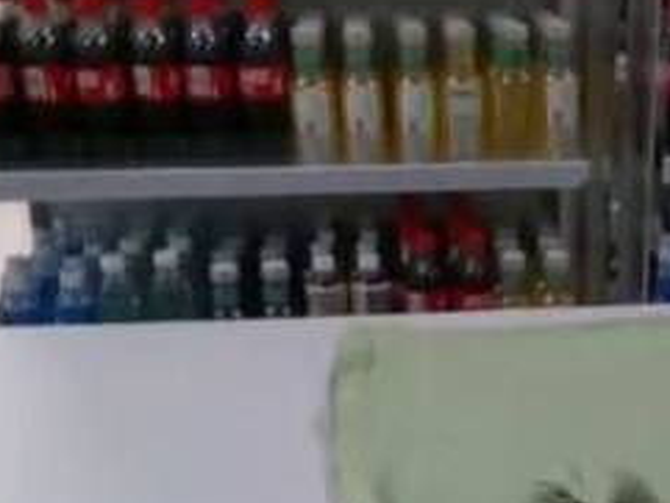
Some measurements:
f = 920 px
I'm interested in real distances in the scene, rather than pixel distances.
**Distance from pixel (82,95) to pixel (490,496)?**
Best guess: 1063 millimetres.

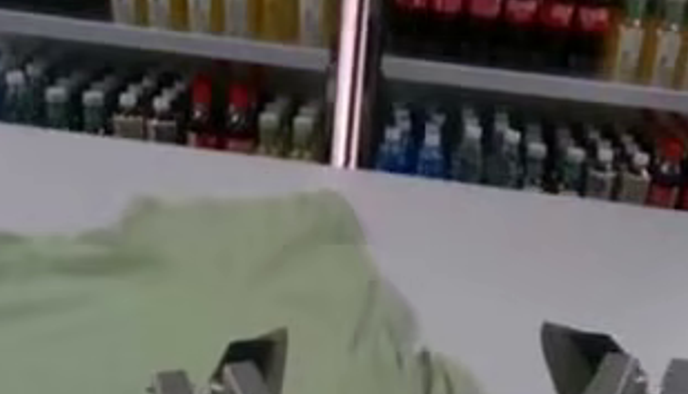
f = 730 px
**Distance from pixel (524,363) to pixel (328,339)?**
Best guess: 119 millimetres.

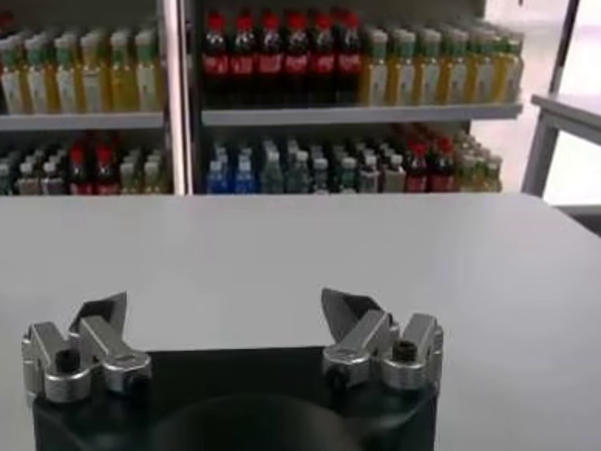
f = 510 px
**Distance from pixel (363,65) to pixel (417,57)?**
Best guess: 137 millimetres.

